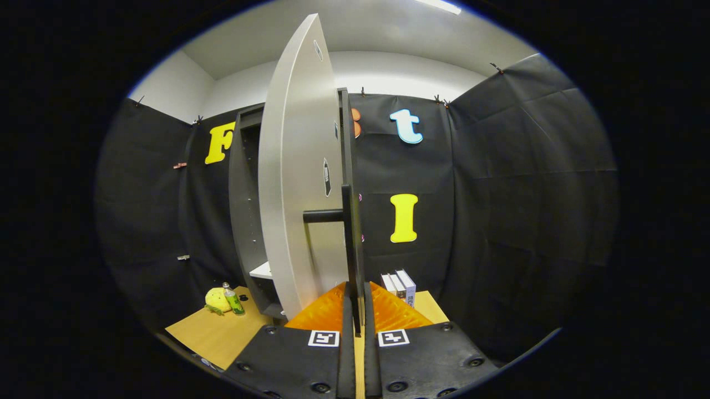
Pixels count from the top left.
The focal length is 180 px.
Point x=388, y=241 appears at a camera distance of 982mm.
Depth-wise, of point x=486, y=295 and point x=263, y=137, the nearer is point x=263, y=137.
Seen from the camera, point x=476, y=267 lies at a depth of 786mm.
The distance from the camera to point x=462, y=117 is 828mm.
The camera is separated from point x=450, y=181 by 968mm.
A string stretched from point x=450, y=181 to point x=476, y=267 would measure 590mm.
